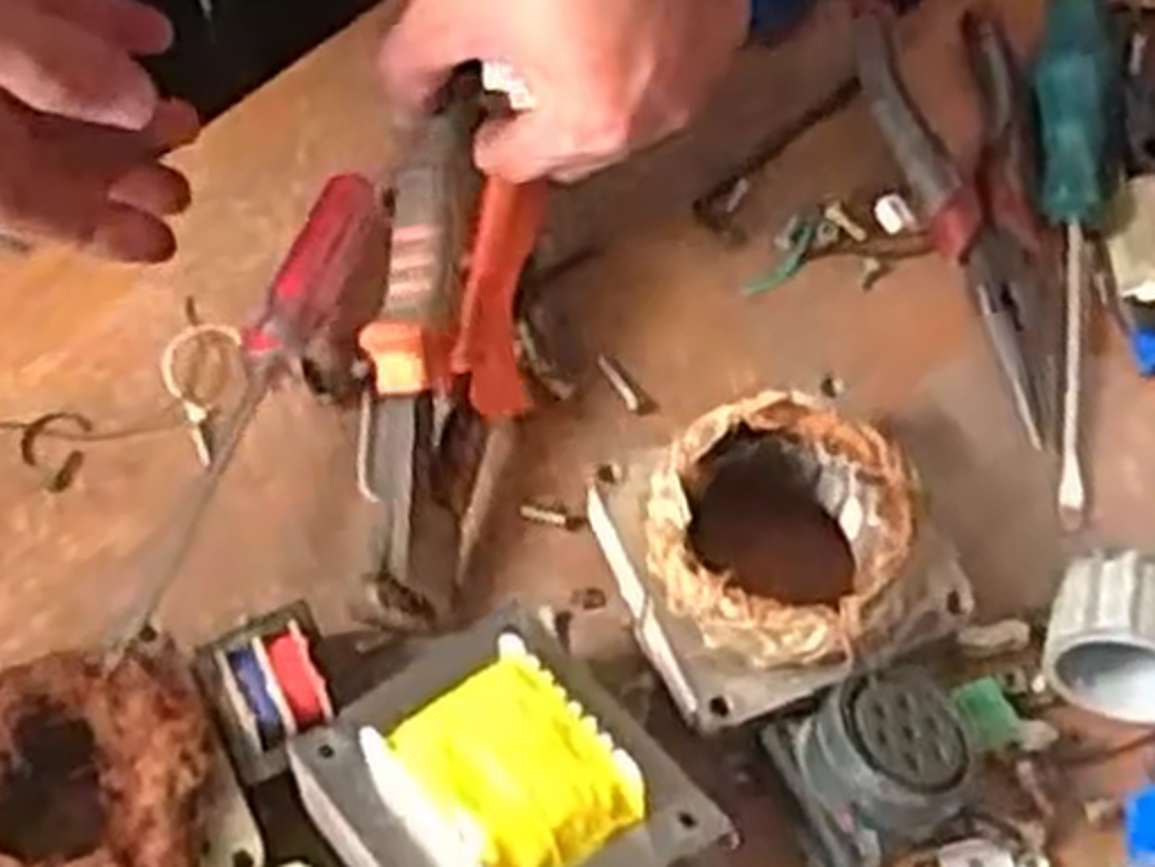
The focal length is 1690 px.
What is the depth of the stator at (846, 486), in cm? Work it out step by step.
Opposite edges: (628, 613), (919, 478)
Real size: about 8.7 cm
Size in the image = sqrt((919 - 628)^2 + (613 - 478)^2) = 321 px
Depth = focal length * real size / size in the image = 1690 * 8.7 / 321 = 45.8 cm
